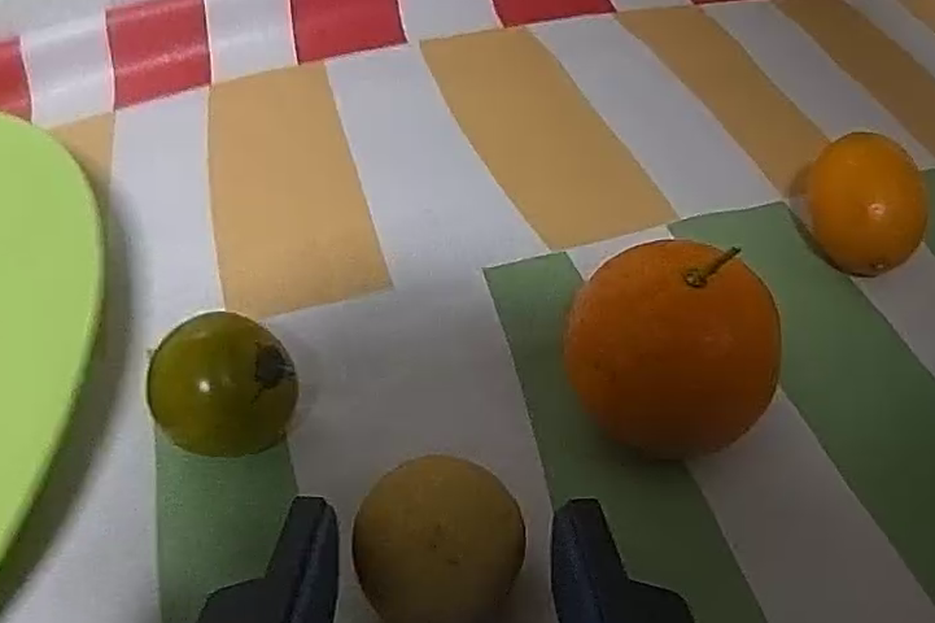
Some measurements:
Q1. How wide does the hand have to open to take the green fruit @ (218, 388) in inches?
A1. 1.1

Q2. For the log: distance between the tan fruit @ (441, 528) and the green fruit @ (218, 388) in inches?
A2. 1.9

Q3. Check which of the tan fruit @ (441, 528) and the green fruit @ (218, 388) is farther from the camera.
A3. green fruit

